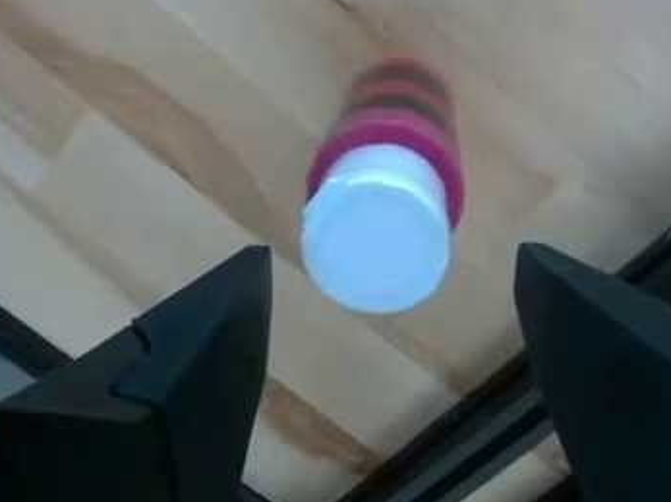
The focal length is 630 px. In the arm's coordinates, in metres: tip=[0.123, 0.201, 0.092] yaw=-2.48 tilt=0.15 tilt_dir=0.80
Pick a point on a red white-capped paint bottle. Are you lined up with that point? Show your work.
Red white-capped paint bottle: at (385, 194)
Spot straight below the gripper: (411, 264)
Error right in the picture ≈ -0.005 m
Error up in the picture ≈ 0.011 m
Picture right, in the arm's axes = (cos(yaw), sin(yaw)) = (cos(-2.48), sin(-2.48)) = (-0.789, -0.614)
Picture up, in the arm's axes = (-sin(yaw), cos(yaw)) = (0.614, -0.789)
Move = error right × picture right + error up × picture up = -0.005 × (-0.789, -0.614) + 0.011 × (0.614, -0.789) = (0.011, -0.006) m
New position = tip + move = (0.123, 0.201) + (0.011, -0.006) = (0.134, 0.195) m
Length of the move = √(0.011² + (-0.006)²) = 0.013 m
Lined up (within 0.02 m)? 0.013 < 0.02, so yes
